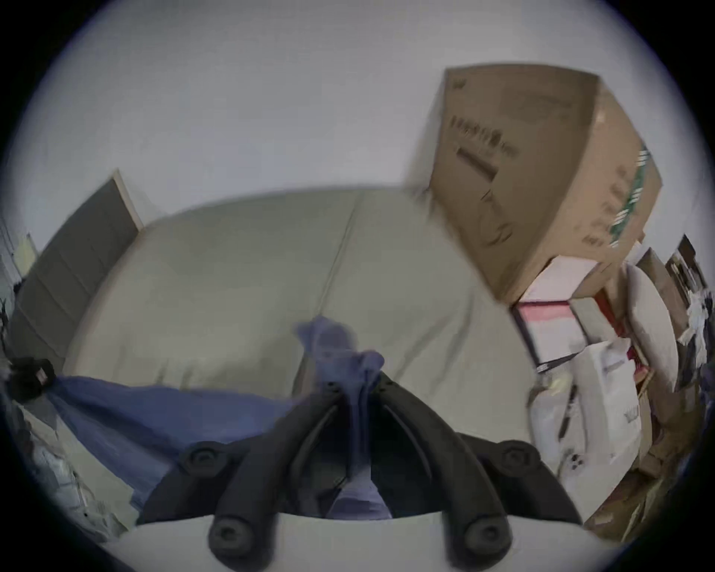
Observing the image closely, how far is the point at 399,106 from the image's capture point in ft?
1.805

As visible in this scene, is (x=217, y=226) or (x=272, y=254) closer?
(x=272, y=254)

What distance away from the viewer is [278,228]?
578mm

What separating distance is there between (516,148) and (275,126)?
738 millimetres

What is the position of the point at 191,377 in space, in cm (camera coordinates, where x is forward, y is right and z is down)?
(29.0, -30.7, 16.8)

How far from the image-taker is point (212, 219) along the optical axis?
0.645m

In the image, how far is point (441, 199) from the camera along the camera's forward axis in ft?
2.257

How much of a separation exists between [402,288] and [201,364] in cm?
42.8

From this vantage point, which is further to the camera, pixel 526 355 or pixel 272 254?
pixel 272 254

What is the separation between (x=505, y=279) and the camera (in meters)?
0.383

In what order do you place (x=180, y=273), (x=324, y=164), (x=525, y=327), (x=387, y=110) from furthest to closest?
(x=324, y=164) > (x=387, y=110) > (x=180, y=273) > (x=525, y=327)

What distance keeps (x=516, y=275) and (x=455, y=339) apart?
18.6cm

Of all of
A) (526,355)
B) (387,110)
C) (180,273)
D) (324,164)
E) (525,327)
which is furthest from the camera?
(324,164)

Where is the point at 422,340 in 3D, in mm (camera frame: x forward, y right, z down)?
(354, 115, 96)

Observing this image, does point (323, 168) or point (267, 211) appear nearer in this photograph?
point (267, 211)

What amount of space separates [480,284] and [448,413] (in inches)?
12.04

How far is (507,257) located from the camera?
0.376m

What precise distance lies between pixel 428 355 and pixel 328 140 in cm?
74.7

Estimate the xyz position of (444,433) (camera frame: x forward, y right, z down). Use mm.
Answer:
(55, 29, 49)

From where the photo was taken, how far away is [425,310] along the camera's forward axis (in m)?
0.396

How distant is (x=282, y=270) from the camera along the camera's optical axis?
0.463 metres

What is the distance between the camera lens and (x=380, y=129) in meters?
0.618

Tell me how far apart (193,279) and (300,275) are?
1.000 feet
